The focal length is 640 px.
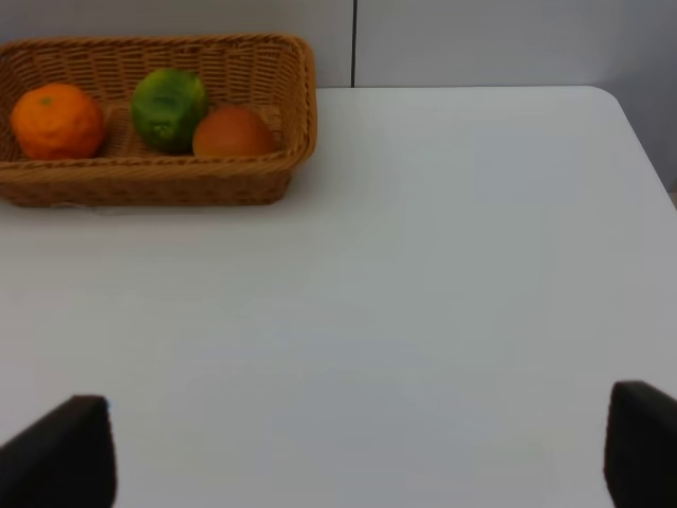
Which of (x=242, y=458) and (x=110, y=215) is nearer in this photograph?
(x=242, y=458)

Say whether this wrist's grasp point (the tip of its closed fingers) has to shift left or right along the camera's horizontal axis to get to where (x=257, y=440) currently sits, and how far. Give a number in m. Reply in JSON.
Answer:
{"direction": "left", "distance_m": 0.055}

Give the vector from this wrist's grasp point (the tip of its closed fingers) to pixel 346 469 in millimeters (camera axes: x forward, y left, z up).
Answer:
(272, -1, -99)

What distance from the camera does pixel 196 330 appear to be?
0.465 metres

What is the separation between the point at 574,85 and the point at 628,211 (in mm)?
198

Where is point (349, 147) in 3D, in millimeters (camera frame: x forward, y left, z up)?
(618, -13, 107)

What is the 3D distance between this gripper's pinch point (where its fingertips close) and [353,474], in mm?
288

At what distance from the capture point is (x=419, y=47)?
65.5 centimetres

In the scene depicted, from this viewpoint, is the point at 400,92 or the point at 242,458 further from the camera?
the point at 400,92

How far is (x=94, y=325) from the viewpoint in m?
0.469

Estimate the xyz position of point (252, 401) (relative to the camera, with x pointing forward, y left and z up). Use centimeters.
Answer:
(42.4, 5.6, -9.5)

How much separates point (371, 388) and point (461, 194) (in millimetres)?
221

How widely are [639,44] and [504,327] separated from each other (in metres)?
0.376

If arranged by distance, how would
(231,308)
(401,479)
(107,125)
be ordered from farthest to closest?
1. (107,125)
2. (231,308)
3. (401,479)

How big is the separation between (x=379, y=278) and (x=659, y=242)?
0.234 m

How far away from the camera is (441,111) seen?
662 millimetres

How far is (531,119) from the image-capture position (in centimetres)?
65.1

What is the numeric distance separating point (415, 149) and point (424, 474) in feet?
1.079

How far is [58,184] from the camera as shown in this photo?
51.3 centimetres

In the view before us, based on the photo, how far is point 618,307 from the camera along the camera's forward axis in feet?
1.575

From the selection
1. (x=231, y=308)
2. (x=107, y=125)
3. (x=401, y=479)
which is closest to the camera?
(x=401, y=479)

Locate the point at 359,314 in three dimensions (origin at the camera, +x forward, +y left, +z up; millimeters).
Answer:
(475, -17, -42)

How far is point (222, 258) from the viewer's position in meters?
0.515

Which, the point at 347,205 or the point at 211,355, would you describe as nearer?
the point at 211,355

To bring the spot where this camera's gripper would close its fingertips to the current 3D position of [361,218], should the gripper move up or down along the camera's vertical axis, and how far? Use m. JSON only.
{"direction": "up", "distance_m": 0.065}

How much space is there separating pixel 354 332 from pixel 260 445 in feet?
0.350

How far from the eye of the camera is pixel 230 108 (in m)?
0.554
